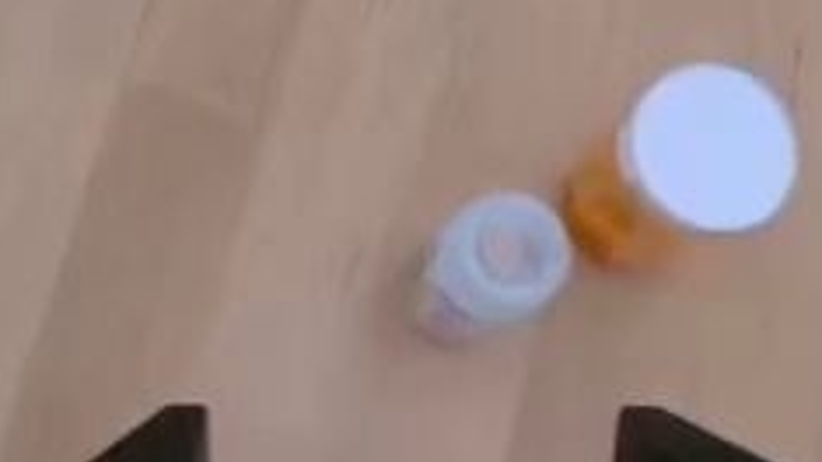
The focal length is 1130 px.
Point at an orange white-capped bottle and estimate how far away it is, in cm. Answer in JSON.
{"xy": [690, 176], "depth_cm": 29.1}
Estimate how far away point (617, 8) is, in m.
0.372
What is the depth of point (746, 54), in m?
0.373
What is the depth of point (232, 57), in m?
0.355
